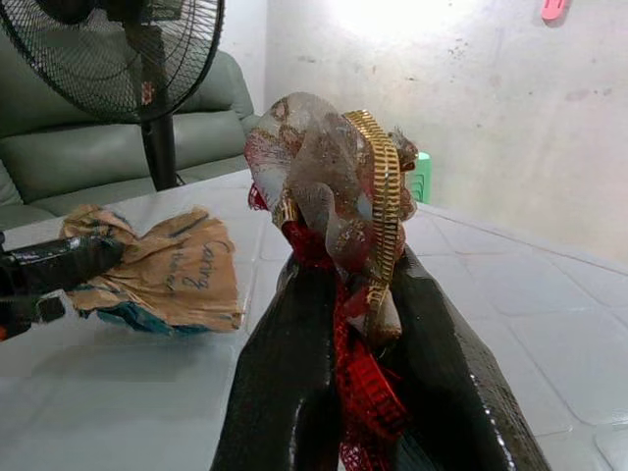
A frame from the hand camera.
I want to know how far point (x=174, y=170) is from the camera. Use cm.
~81.1 cm.
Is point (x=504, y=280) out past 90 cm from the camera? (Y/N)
N.
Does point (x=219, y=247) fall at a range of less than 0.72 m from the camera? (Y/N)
Y.
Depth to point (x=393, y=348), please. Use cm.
~6.1 cm.
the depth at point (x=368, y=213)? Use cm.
~6.6 cm.
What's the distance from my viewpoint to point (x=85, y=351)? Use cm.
~26.8 cm.
